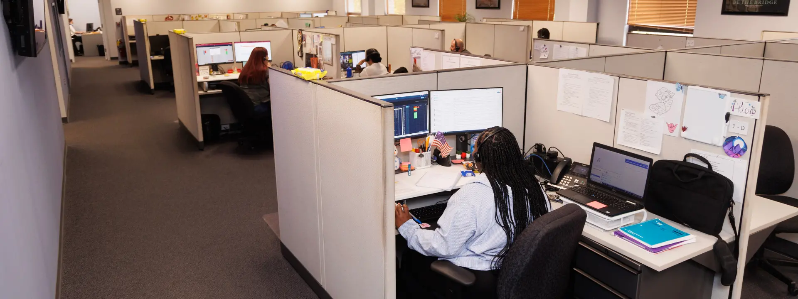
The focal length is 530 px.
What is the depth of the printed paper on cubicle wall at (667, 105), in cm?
216.8
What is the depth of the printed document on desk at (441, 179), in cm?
258.6
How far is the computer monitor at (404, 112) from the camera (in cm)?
272.9
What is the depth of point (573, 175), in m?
2.545
